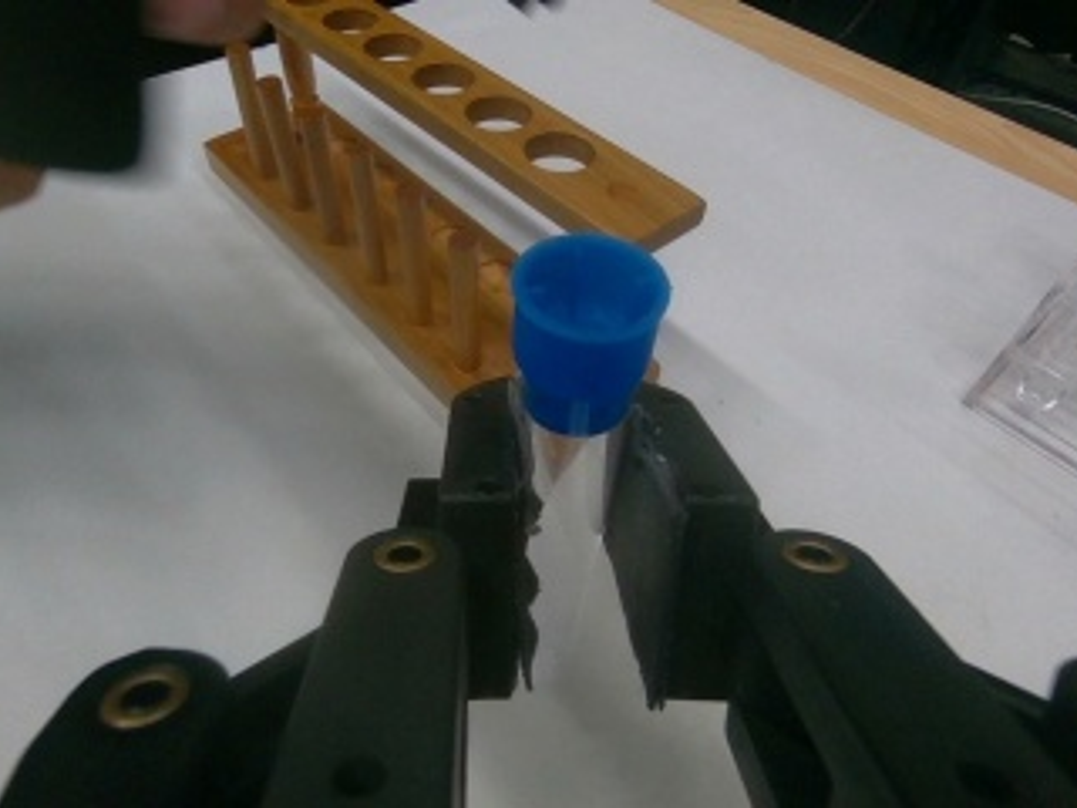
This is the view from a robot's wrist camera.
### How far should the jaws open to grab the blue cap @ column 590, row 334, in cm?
1.3 cm.

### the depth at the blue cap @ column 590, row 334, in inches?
2.5 in.

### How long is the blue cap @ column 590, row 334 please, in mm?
20 mm.

